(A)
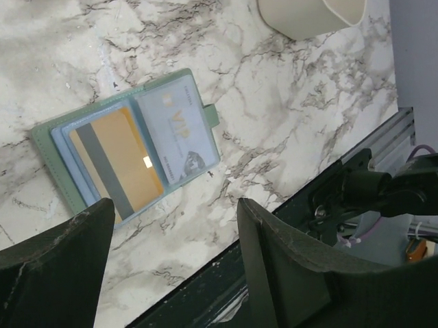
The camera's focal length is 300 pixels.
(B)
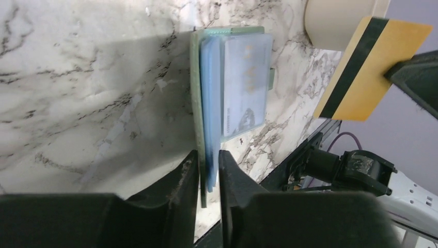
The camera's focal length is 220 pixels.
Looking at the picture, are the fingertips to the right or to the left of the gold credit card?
Left

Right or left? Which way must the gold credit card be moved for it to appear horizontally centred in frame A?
Right

